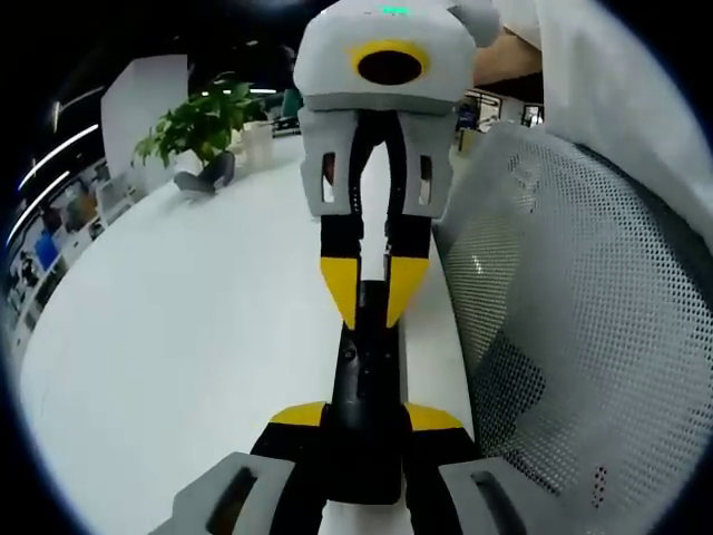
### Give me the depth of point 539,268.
about 146 mm

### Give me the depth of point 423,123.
about 104 mm

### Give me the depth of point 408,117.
about 103 mm

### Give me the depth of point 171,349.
about 148 mm

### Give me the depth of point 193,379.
about 132 mm

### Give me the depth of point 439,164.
about 115 mm

